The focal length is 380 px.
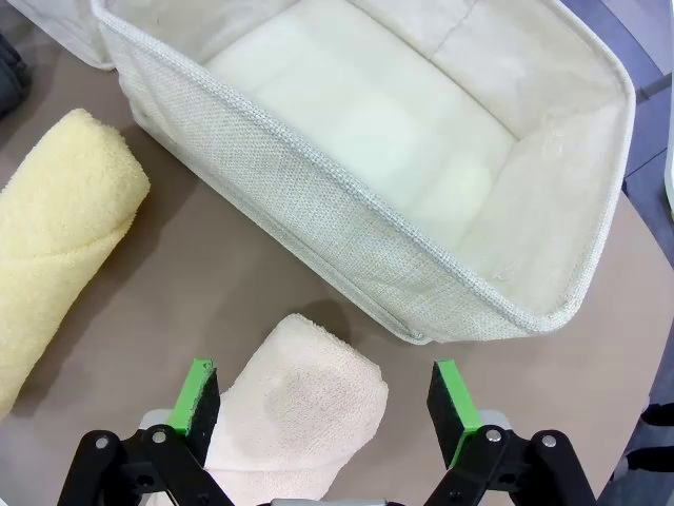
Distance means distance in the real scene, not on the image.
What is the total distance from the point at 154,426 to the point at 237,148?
0.378ft

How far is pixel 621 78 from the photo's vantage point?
19.5 centimetres

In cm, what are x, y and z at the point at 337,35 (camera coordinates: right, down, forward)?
(-0.1, -18.2, 27.4)

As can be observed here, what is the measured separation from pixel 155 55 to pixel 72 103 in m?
0.171

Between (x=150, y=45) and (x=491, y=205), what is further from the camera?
(x=491, y=205)

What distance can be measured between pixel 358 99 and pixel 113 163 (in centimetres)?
17.9

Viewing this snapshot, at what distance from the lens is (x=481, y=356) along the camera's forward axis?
0.267 meters

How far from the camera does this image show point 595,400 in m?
0.289

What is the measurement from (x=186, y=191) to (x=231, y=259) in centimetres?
5.6

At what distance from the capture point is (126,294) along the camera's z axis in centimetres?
22.4

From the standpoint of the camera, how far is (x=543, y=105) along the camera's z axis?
10.48 inches

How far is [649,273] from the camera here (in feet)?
1.056

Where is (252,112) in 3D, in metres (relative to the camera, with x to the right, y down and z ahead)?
(-0.030, -0.052, 0.126)

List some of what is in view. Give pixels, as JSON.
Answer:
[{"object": "pale pink rolled towel", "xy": [300, 405]}]

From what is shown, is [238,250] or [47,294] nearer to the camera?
[47,294]

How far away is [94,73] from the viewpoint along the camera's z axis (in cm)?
23.3

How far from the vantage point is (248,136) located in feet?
0.465

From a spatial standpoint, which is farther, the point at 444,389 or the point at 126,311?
the point at 126,311
